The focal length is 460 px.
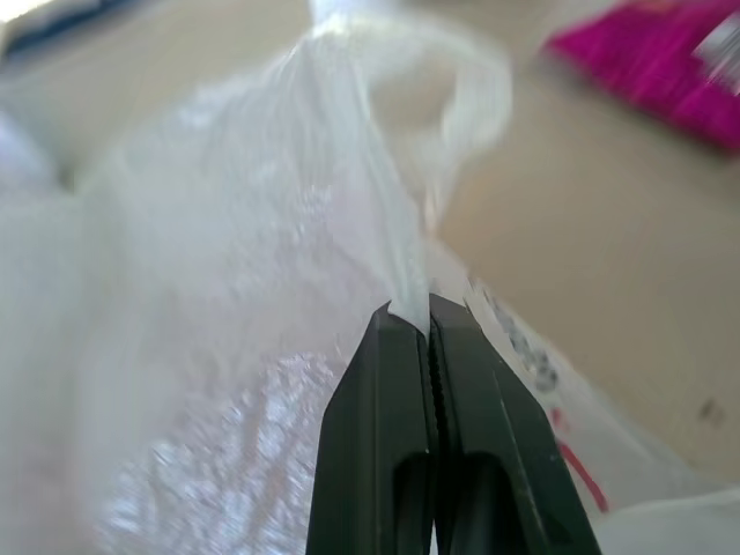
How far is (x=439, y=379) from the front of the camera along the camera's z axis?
0.221 ft

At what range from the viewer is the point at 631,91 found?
255 mm

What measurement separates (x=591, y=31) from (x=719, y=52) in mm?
69

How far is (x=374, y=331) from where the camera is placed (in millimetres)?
77

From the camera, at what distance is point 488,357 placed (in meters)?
0.071

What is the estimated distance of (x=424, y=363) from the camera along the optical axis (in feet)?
0.235

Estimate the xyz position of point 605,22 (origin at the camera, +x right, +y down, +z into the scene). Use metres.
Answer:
(0.146, -0.160, 0.276)

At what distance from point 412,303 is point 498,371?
2.0cm

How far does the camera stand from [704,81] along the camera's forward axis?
0.239 metres

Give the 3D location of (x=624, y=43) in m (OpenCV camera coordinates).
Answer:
(0.152, -0.142, 0.266)

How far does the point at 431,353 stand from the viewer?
74mm

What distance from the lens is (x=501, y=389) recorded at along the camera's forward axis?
0.066 metres

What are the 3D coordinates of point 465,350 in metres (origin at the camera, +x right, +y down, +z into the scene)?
(0.015, 0.011, 0.071)

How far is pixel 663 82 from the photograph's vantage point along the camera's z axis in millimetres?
248
